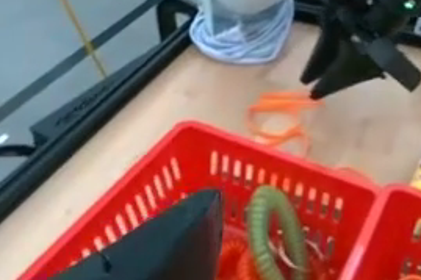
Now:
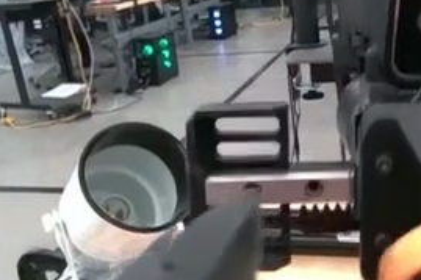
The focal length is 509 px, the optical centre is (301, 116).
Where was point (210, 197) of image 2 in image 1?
moved
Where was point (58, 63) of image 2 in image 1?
out of view
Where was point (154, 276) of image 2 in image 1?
on the gripper
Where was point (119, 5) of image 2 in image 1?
out of view
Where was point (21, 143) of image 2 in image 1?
out of view
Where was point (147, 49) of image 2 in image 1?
out of view
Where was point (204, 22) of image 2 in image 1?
out of view
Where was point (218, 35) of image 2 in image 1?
out of view
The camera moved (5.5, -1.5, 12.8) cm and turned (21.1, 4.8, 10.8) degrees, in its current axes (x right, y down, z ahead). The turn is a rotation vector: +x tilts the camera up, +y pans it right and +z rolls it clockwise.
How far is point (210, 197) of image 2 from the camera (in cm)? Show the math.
Match in image 1: it moved, so can't triangulate
Depth by eye ≈ 16.4 cm
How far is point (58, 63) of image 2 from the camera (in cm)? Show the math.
Match in image 1: out of view, so can't triangulate
Depth by eye ≈ 463.6 cm
